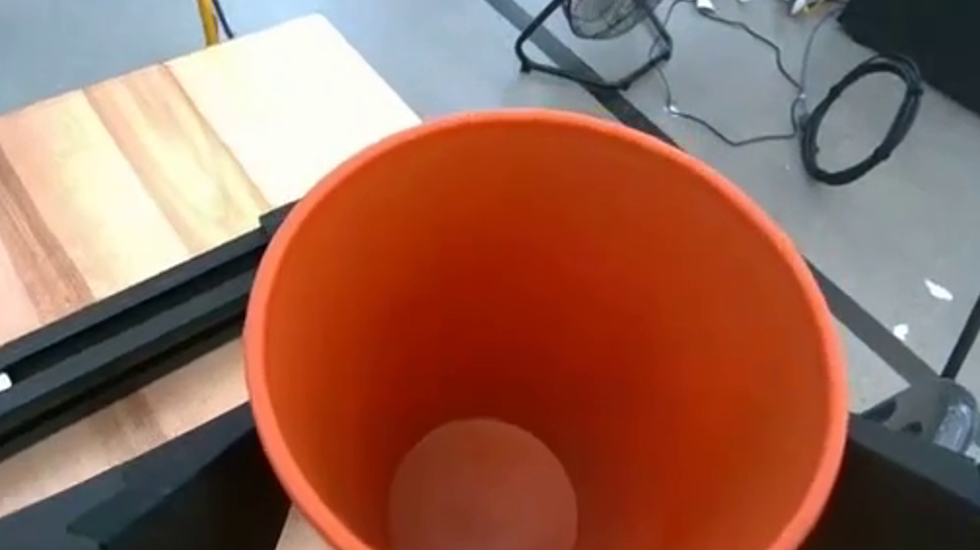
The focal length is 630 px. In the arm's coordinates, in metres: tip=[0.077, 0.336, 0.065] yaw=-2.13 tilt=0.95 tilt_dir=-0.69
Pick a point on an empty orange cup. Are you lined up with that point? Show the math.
Empty orange cup: at (529, 438)
Going straight down, the gripper lands at: (479, 508)
Error right in the image ≈ 0.012 m
Error up in the image ≈ 0.018 m
Image right, in the arm's axes = (cos(yaw), sin(yaw)) = (cos(-2.13), sin(-2.13)) = (-0.531, -0.848)
Image up, in the arm's axes = (-sin(yaw), cos(yaw)) = (0.848, -0.531)
Move = error right × image right + error up × image up = 0.012 × (-0.531, -0.848) + 0.018 × (0.848, -0.531) = (0.009, -0.020) m
Target = tip + move = (0.077, 0.336) + (0.009, -0.020) = (0.086, 0.316) m
Distance to move = √(0.009² + (-0.020)²) = 0.022 m
Lined up (within 0.02 m)? 0.022 ≥ 0.02, so no
